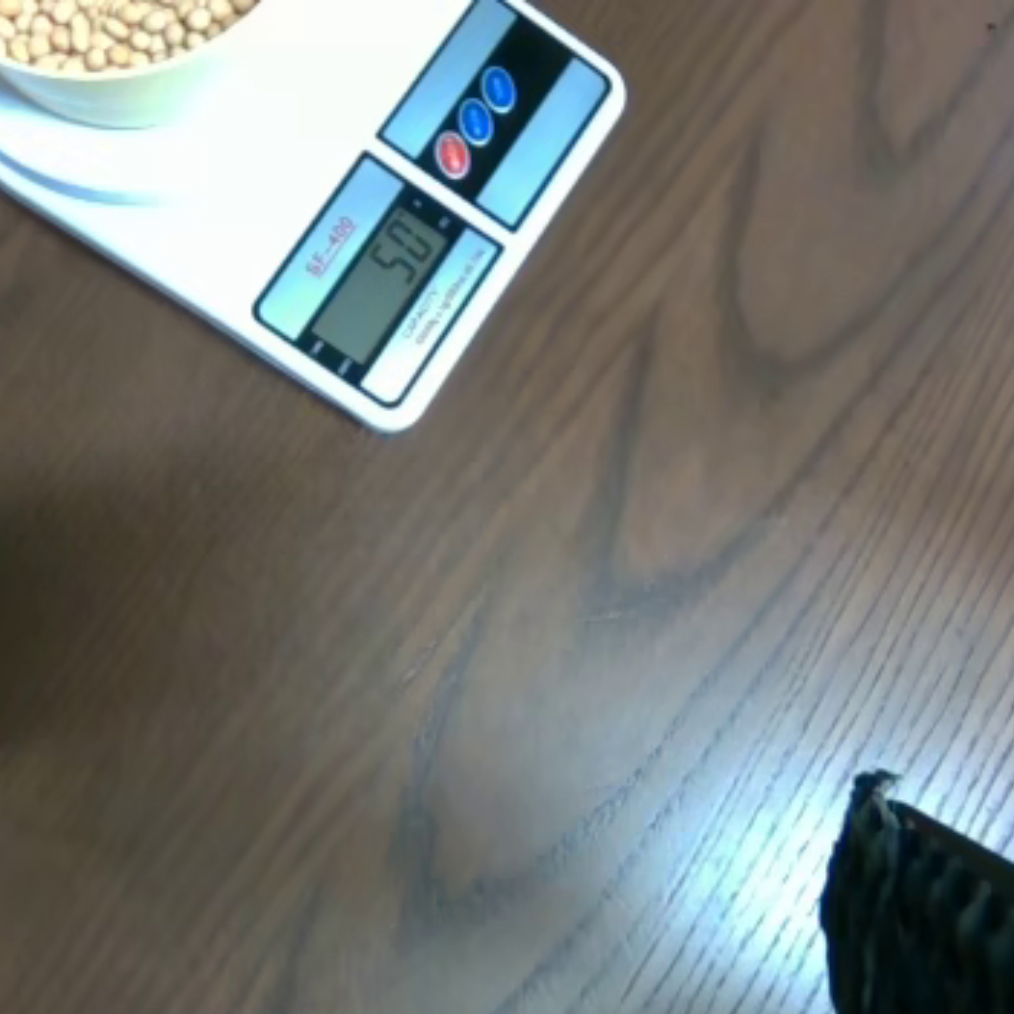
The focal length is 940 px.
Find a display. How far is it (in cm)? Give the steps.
Pixel: (400, 258)
Endpoints: (337, 347), (423, 224)
Span in the image = sqrt((423 - 337)^2 + (347 - 224)^2) = 150 px
Real span ≈ 5.0 cm
Depth = focal length * real span / span in the image = 940 * 5.0 / 150 = 31.3 cm
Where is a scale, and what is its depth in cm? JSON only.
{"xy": [327, 212], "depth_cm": 30.1}
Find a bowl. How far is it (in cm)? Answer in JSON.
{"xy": [122, 99], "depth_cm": 26.3}
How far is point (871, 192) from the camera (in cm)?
33.5
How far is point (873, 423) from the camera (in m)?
0.321
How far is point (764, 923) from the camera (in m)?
0.291
